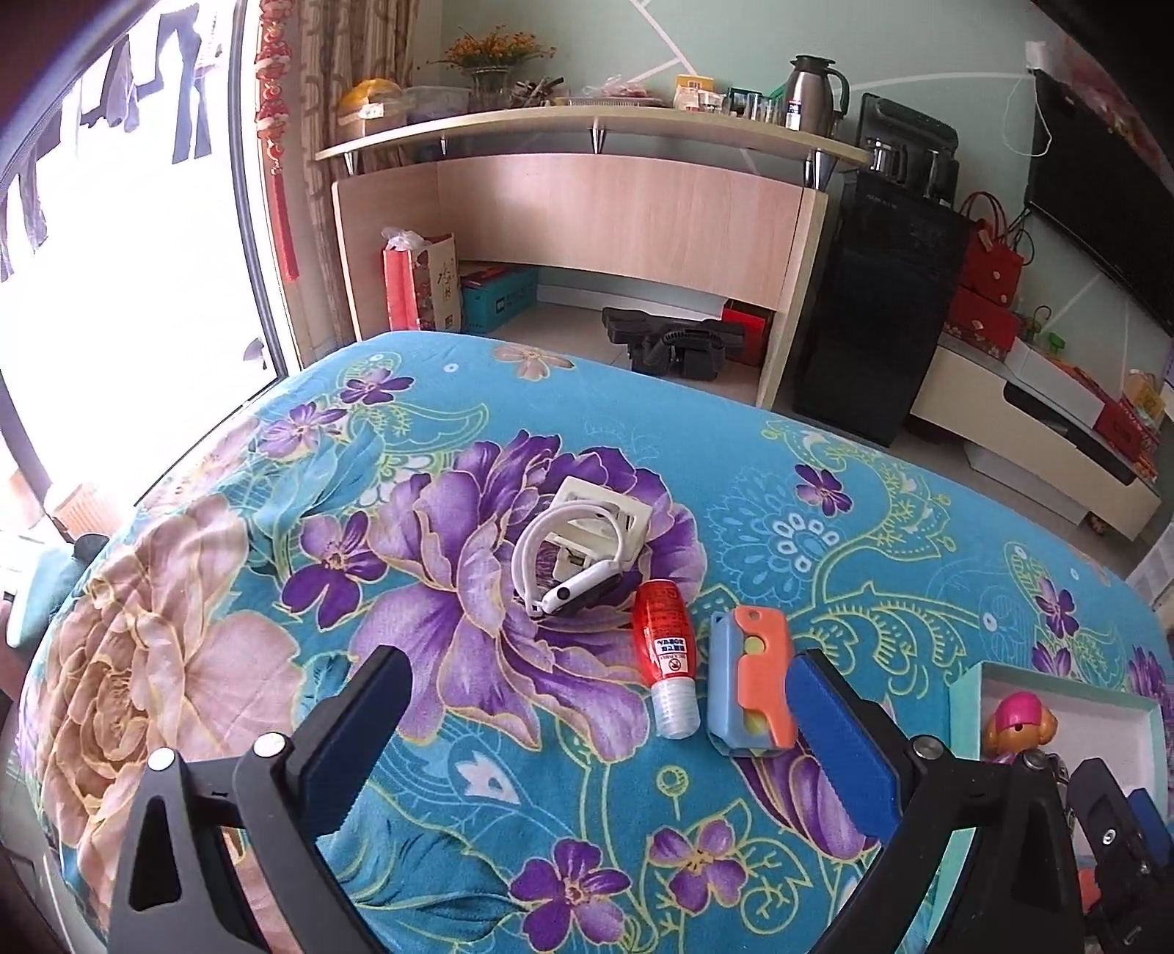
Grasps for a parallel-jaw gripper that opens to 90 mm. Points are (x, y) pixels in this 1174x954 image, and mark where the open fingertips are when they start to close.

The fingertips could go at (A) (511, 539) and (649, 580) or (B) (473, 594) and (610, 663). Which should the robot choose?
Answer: A

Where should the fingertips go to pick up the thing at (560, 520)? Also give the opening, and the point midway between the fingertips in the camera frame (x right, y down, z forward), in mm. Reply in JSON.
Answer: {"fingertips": [[501, 530], [665, 583]], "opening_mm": 89, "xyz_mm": [-8, 20, 227]}

